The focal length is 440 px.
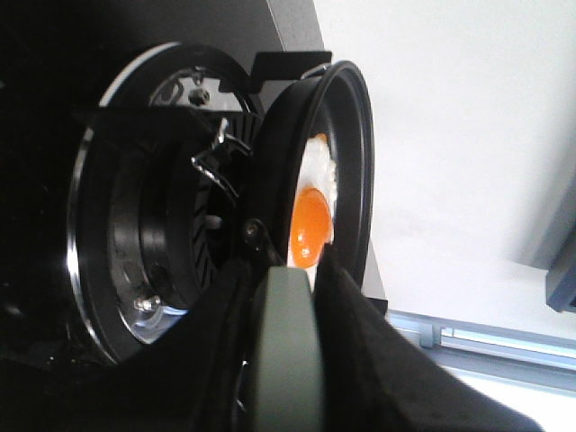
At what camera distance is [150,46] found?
0.682 ft

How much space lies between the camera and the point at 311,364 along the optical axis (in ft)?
0.274

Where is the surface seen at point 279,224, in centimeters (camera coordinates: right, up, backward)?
(-0.3, -1.0, -15.3)

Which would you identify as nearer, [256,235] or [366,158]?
[256,235]

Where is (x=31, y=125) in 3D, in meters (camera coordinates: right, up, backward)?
(-0.090, 0.025, -0.156)

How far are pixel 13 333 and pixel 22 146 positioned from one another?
6.6cm

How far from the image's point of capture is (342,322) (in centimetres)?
8.9

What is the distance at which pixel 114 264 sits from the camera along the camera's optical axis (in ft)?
0.605

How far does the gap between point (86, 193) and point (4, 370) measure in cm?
6.7

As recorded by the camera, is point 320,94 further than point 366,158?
No

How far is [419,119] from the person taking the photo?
543 mm

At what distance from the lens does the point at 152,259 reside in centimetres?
19.9

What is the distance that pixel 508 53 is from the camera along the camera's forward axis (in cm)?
43.1

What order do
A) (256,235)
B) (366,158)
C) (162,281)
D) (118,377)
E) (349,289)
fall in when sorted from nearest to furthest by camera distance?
1. (118,377)
2. (349,289)
3. (256,235)
4. (162,281)
5. (366,158)

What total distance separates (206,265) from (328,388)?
134mm

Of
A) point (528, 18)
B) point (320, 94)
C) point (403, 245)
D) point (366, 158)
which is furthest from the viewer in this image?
point (403, 245)

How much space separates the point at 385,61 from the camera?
477 millimetres

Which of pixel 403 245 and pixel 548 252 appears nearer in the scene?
pixel 548 252

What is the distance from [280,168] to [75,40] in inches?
3.69

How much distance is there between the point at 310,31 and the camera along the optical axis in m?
0.432

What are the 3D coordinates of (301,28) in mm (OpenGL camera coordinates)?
(12, 155, -410)

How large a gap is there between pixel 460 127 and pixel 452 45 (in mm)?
128

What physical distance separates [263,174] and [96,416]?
117 mm
